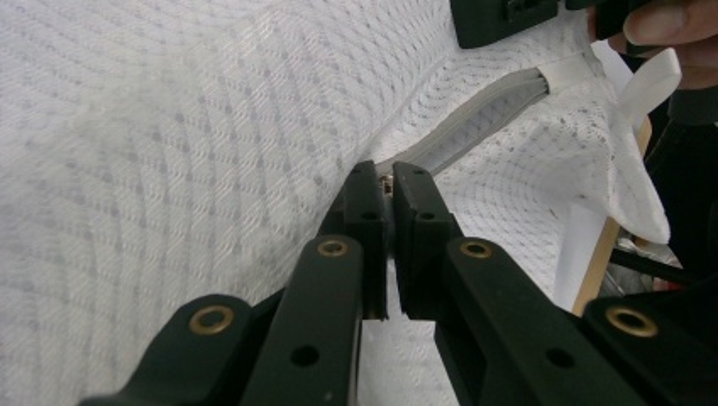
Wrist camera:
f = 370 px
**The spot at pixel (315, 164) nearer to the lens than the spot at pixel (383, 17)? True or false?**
true

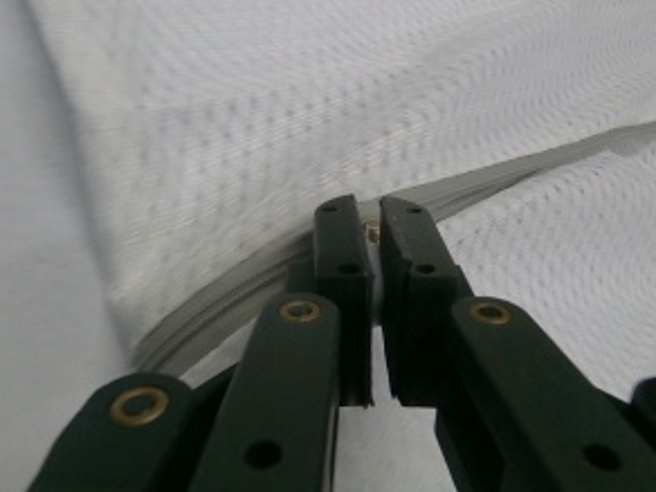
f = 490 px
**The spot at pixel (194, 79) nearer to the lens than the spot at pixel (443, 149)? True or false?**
true

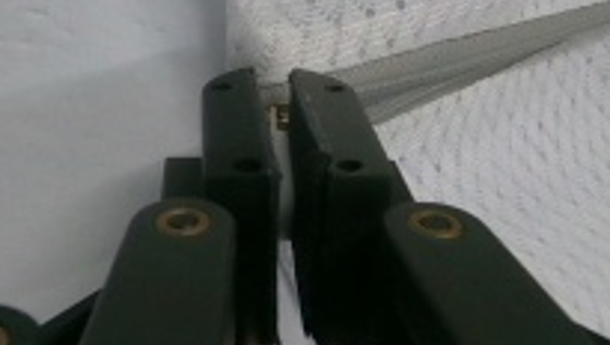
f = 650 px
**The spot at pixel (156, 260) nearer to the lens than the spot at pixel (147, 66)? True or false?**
true

